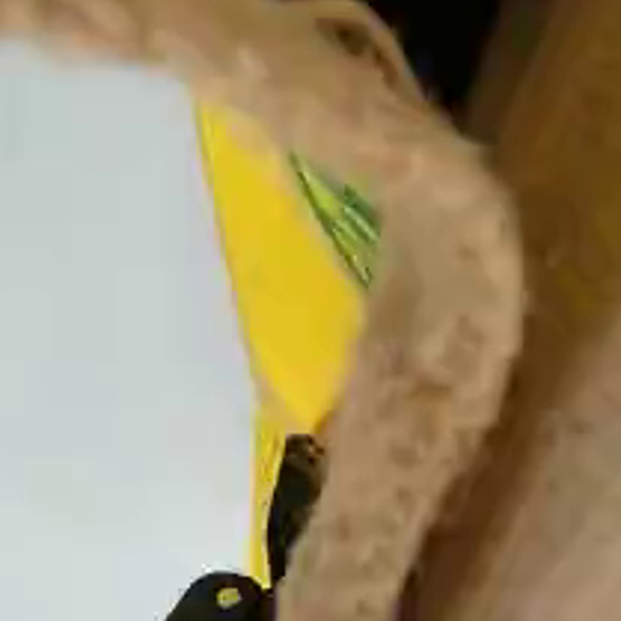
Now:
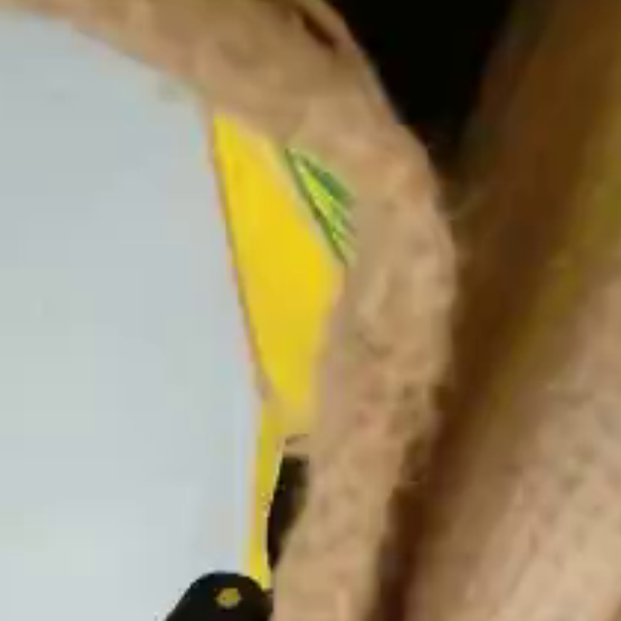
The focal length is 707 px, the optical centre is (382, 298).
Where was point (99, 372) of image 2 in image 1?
[44, 485]
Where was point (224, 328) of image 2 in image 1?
[177, 390]
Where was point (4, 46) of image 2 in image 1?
out of view
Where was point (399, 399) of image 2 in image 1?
moved
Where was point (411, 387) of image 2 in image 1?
moved
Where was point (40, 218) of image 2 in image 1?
out of view
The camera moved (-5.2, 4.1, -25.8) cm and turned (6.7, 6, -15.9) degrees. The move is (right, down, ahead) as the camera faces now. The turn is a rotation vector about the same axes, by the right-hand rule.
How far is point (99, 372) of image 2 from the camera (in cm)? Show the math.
Match in image 1: (44, 485)
Lens distortion: small
Corrected for the turn = (44, 485) rotated by (-6.7, -6, 15.9) degrees = (-119, 468)
Shift in x = -119 - 99 = -218 px
Pixels from centre = -119 - 382 = -501 px
Depth = (focal length * move right - pixels from centre * move ahead) / shift = (707 * (-5.2) - (-501) * (-25.8)) / (-218) = (-3676.4 - 12925.8) / (-218) = -16602.2 / (-218) = 76.2 cm
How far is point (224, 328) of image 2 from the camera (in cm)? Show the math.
Match in image 1: (177, 390)
Lens distortion: small
Corrected for the turn = (177, 390) rotated by (-6.7, -6, 15.9) degrees = (60, 406)
Shift in x = 60 - 224 = -164 px
Pixels from centre = 60 - 382 = -322 px
Depth = (focal length * move right - pixels from centre * move ahead) / shift = (707 * (-5.2) - (-322) * (-25.8)) / (-164) = (-3676.4 - 8307.6) / (-164) = -11984 / (-164) = 73.1 cm
